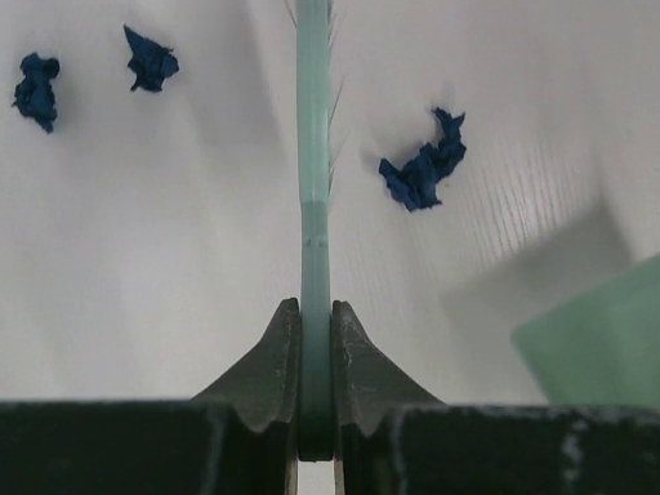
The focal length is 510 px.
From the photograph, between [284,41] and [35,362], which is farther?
[35,362]

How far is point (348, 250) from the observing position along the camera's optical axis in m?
0.374

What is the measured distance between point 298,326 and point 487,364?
0.295 metres

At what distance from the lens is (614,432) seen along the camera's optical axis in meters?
0.035

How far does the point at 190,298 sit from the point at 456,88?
9.82 inches

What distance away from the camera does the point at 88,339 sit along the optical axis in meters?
0.392

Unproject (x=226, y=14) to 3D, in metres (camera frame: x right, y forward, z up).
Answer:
(-0.073, 0.355, 0.164)

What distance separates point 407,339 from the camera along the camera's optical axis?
381 mm

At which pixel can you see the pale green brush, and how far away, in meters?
(315, 133), 0.150 meters

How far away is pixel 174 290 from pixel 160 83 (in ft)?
0.500

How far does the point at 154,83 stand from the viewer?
0.358 meters

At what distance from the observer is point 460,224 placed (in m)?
0.368

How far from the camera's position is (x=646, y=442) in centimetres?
3.4

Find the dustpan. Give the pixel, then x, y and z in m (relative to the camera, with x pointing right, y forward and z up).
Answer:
(645, 352), at (0.239, 0.379, -0.080)

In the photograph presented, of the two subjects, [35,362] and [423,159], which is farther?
[35,362]

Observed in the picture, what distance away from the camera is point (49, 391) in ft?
1.313

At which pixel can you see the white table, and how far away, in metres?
(168, 275), 0.382 metres

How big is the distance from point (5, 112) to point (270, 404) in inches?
15.44

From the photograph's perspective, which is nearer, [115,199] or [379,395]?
[379,395]

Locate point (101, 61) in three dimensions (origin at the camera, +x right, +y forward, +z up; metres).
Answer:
(-0.166, 0.362, 0.135)
